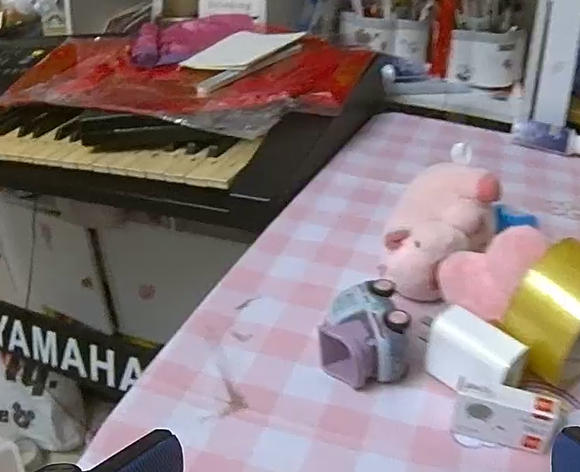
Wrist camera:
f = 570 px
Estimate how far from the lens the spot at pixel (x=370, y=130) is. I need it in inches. 26.1
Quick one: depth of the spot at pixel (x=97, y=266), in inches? 46.9
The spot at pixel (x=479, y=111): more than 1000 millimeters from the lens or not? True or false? False.
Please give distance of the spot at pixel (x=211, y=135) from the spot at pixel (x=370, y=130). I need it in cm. 19.6
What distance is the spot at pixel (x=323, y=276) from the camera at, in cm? 41.3
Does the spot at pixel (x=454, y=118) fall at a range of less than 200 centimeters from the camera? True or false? True.
